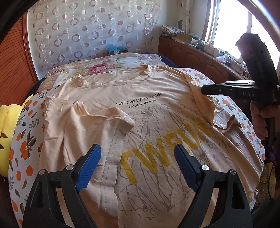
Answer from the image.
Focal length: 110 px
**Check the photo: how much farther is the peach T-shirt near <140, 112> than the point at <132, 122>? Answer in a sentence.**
The peach T-shirt near <140, 112> is farther by 4.0 centimetres.

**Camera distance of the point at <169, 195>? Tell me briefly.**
Looks like 10.8 centimetres.

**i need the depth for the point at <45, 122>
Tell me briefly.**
Close to 14.1 centimetres.

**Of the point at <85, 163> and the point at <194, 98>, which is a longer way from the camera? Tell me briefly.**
The point at <194, 98>.

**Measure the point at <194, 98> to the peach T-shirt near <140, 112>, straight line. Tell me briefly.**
Best guess: 14.5 centimetres.

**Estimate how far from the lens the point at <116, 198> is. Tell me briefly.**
Estimated at 10.0 centimetres.

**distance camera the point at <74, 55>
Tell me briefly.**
Roughly 136.8 centimetres from the viewpoint.

